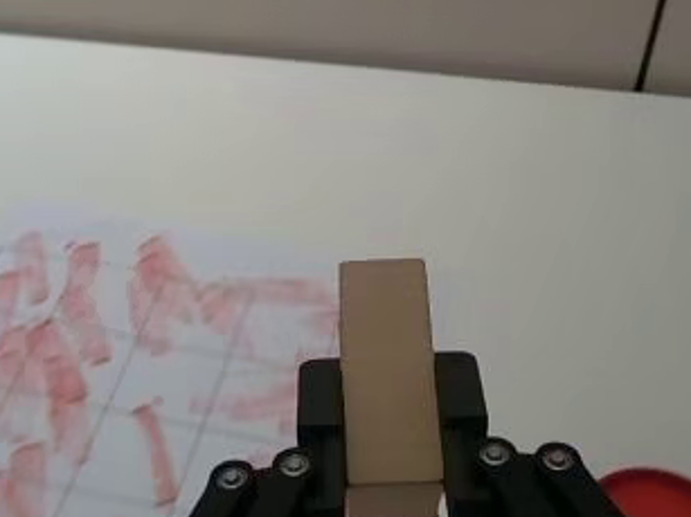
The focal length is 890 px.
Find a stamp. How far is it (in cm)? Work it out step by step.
Pixel: (386, 381)
Edge pixels: (343, 392), (436, 388)
Size in the image = sqrt((436 - 343)**2 + (392 - 388)**2) = 93 px
Actual size ~ 1.7 cm
Depth = focal length * actual size / size in the image = 890 * 1.7 / 93 = 16.3 cm
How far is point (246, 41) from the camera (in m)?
0.494
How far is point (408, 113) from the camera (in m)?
0.456
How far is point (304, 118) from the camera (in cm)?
45.2
